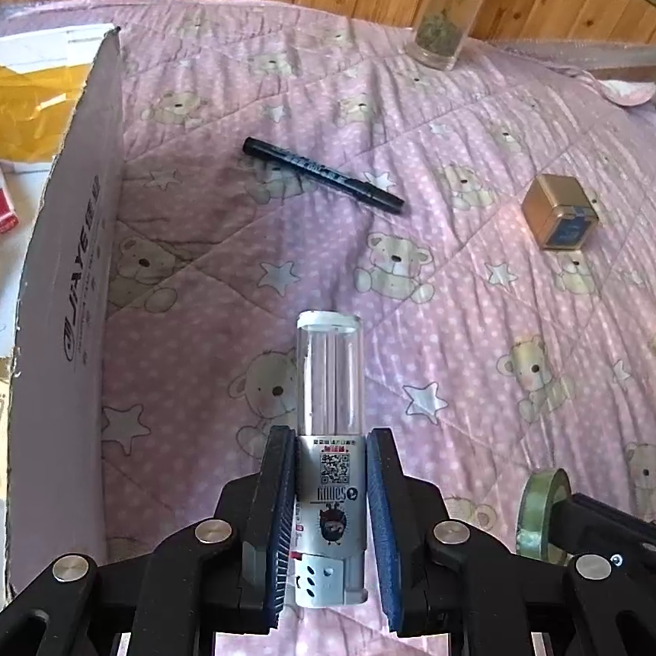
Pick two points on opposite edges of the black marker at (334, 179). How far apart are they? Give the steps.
True size ~ 13.5 cm
Endpoints: (243, 142), (402, 207)
Size in pixels = sqrt((402 - 243)**2 + (207 - 142)**2) = 172 px
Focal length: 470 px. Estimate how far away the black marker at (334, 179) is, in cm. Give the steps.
Depth = focal length * true size / size in pixels = 470 * 13.5 / 172 = 36.9 cm
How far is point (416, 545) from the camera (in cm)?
7.6
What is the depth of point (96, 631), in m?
0.061
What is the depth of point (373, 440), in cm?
11.6
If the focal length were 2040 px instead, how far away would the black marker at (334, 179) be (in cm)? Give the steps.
Depth = focal length * true size / size in pixels = 2040 * 13.5 / 172 = 160.1 cm
